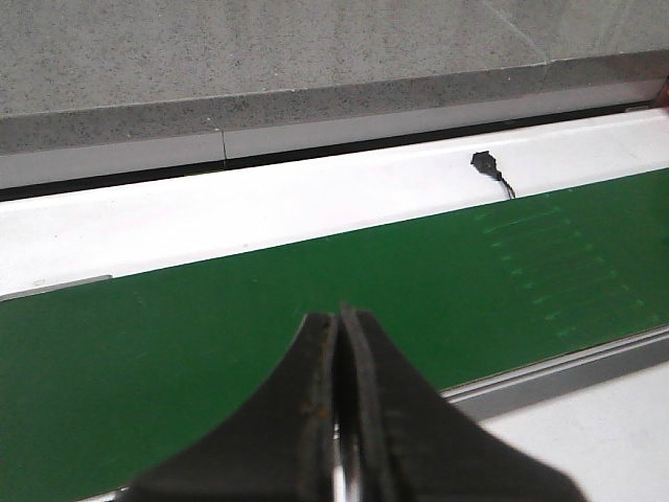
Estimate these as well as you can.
Q: please estimate depth for the point at (652, 17)
(a) 570 cm
(b) 68 cm
(c) 281 cm
(d) 139 cm
A: (b)
Q: please estimate depth for the point at (74, 211)
(a) 98 cm
(b) 27 cm
(c) 51 cm
(d) 188 cm
A: (c)
Q: please estimate depth for the point at (243, 21)
(a) 61 cm
(b) 110 cm
(c) 34 cm
A: (a)
Q: please estimate depth for the point at (362, 101)
(a) 55 cm
(b) 114 cm
A: (a)
Q: please estimate depth for the point at (364, 431)
(a) 8 cm
(b) 2 cm
(c) 4 cm
A: (a)
Q: please estimate depth for the point at (301, 269)
(a) 89 cm
(b) 59 cm
(c) 39 cm
(d) 26 cm
A: (c)
Q: how far away is the point at (364, 431) from the point at (74, 211)
(a) 51 cm
(b) 33 cm
A: (a)
